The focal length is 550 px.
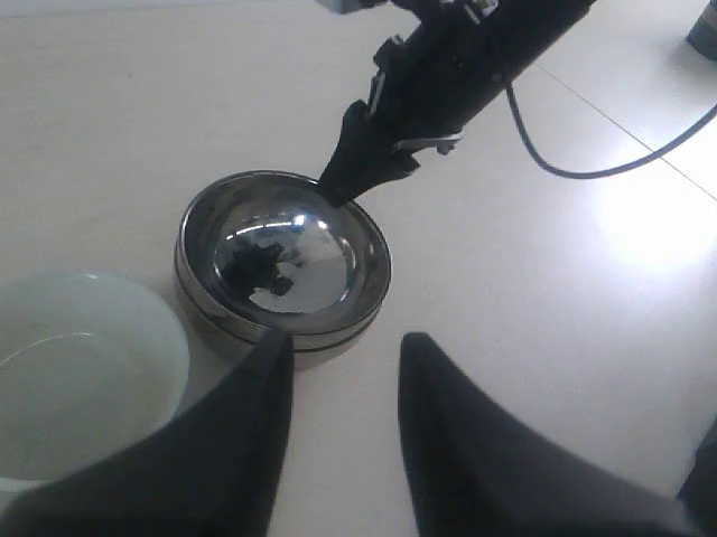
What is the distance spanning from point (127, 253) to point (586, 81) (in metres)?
0.761

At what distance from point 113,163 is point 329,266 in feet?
0.704

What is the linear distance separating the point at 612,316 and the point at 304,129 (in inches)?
13.99

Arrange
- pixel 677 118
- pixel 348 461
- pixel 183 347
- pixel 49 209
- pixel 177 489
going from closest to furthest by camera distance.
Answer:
pixel 177 489 → pixel 183 347 → pixel 348 461 → pixel 49 209 → pixel 677 118

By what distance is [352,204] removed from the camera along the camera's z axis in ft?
1.343

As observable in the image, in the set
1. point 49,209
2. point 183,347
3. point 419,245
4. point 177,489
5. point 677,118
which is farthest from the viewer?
point 677,118

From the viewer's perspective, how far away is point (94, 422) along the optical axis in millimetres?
323

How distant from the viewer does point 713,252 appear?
2.130 ft

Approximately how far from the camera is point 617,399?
45.7 centimetres

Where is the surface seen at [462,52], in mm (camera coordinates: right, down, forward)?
(55, -99, 287)

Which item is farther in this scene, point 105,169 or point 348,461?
point 105,169

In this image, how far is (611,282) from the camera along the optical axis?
1.826ft

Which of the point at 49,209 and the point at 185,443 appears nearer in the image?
the point at 185,443

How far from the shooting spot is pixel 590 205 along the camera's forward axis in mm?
643

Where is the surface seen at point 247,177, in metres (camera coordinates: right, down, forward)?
(-0.076, -0.046, 0.383)

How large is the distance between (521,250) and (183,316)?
332 millimetres

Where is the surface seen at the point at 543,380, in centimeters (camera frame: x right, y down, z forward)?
(15.1, 11.1, 44.7)

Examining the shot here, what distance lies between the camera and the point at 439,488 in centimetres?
8.1

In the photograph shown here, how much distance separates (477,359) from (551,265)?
16.0 centimetres

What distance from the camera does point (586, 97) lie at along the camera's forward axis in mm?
836

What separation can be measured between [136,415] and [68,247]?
0.141m

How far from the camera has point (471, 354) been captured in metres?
0.443

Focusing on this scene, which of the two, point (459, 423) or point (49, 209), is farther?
point (49, 209)
